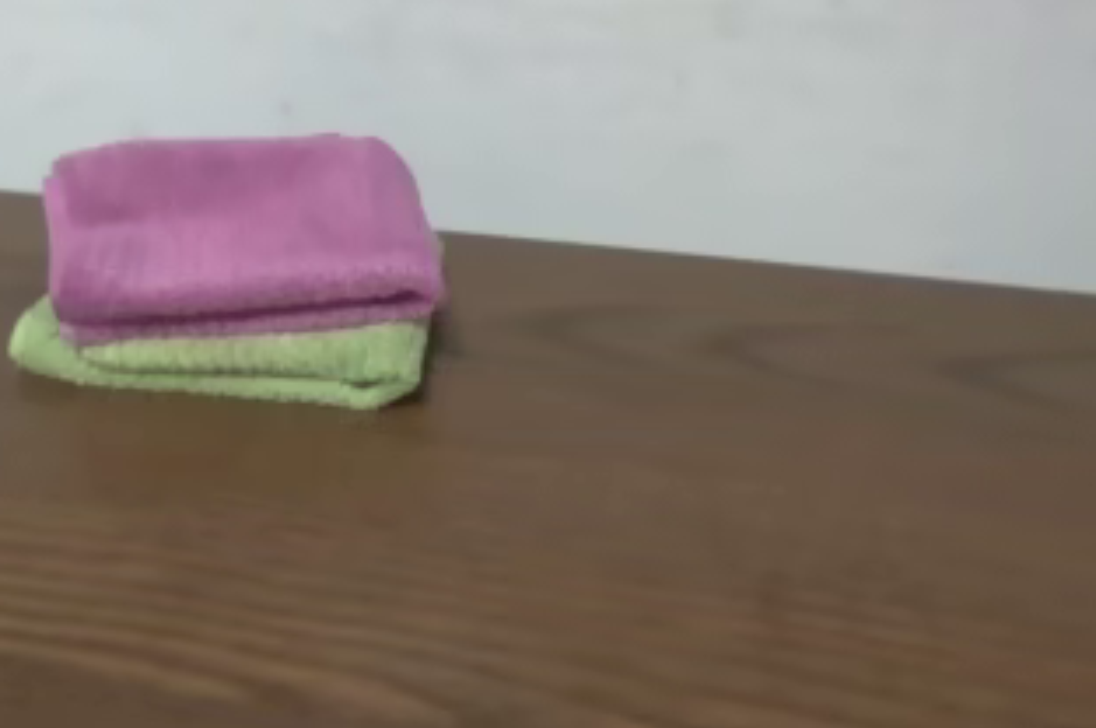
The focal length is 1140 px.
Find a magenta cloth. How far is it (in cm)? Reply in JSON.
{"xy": [222, 236], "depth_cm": 46.7}
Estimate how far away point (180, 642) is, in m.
0.35
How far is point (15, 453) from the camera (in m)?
0.42
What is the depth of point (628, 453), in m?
0.45
